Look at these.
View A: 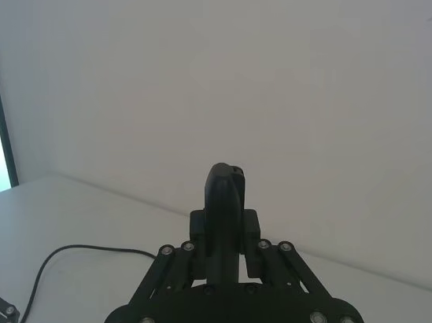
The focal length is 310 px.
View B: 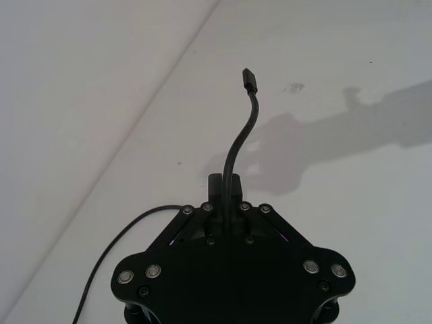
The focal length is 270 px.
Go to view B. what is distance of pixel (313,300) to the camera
About 89 millimetres

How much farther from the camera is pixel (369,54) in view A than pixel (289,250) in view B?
282 millimetres

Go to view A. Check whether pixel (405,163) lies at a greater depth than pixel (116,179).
Nope

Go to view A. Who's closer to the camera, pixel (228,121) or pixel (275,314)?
Pixel (275,314)

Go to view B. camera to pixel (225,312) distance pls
About 85 millimetres

